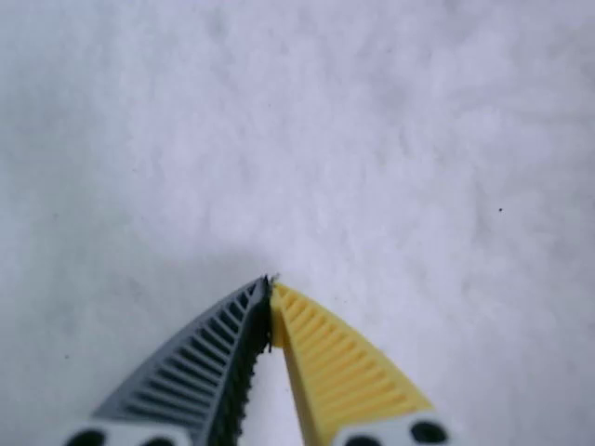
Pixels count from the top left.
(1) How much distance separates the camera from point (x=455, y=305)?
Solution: 13.9 centimetres
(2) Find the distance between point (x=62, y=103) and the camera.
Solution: 15.5 centimetres
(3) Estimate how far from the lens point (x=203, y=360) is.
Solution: 9.4 centimetres
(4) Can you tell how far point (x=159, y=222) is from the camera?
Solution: 14.7 centimetres
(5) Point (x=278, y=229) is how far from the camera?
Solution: 14.5 centimetres
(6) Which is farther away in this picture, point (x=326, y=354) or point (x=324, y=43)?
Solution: point (x=324, y=43)
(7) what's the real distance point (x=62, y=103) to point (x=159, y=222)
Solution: 5.8 centimetres
